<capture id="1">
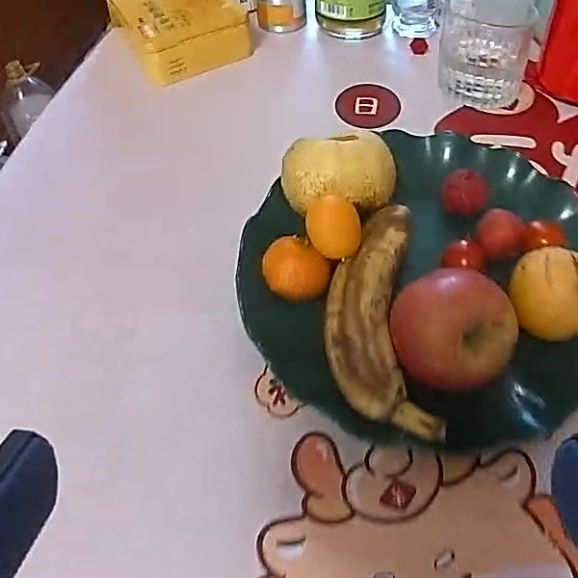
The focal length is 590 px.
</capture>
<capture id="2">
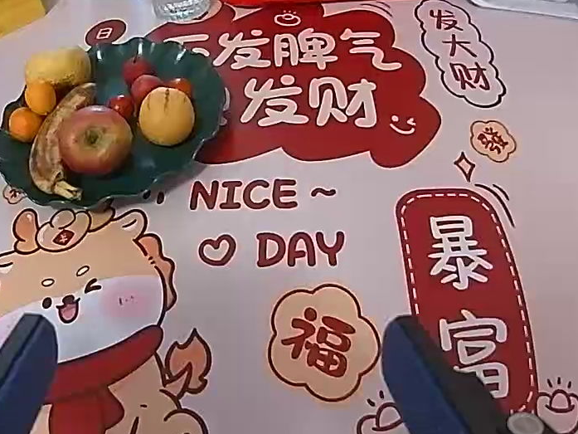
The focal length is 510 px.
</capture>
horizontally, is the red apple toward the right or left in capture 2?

Left.

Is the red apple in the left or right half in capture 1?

Right.

